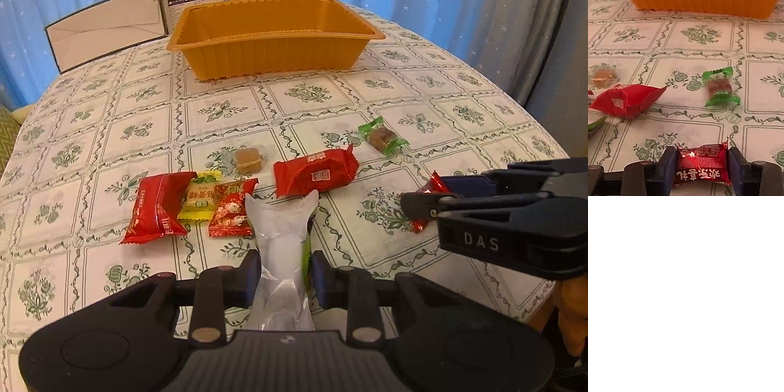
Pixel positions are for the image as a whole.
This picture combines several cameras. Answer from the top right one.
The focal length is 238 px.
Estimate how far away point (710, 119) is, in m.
0.202
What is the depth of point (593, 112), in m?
0.216
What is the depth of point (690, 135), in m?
0.192
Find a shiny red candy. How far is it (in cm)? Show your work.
Position in the image: (700, 163)
Edges: (702, 145), (702, 180)
Apparent size = 180 - 145 = 35 px
Real size: about 2.1 cm
Distance = focal length * real size / apparent size = 238 * 2.1 / 35 = 14.3 cm
